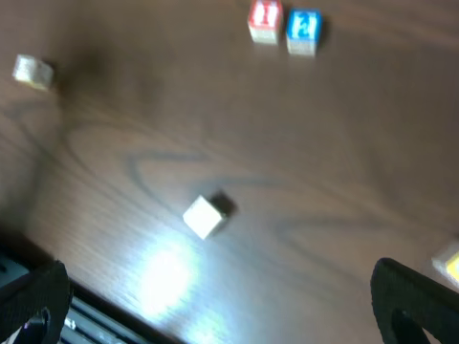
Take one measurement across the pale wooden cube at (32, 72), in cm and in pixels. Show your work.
True size ~ 3.5 cm
Edge pixels: (28, 84), (38, 59)
Apparent size = sqrt((38 - 28)**2 + (84 - 59)**2) = 27 px
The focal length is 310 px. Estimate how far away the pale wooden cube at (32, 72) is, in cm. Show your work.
Depth = focal length * true size / apparent size = 310 * 3.5 / 27 = 40.2 cm
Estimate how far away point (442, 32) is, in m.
0.308
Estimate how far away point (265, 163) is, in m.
0.337
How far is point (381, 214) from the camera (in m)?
0.301
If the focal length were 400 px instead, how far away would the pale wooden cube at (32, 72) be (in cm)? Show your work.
Depth = focal length * true size / apparent size = 400 * 3.5 / 27 = 51.9 cm
